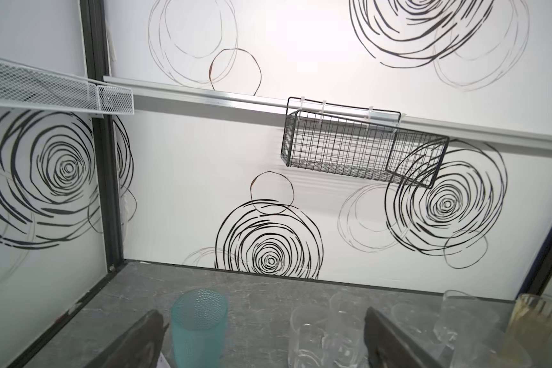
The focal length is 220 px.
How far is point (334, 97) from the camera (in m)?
0.514
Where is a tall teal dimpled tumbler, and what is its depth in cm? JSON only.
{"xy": [200, 308], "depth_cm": 35.3}
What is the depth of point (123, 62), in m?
0.503
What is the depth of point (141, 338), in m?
0.078
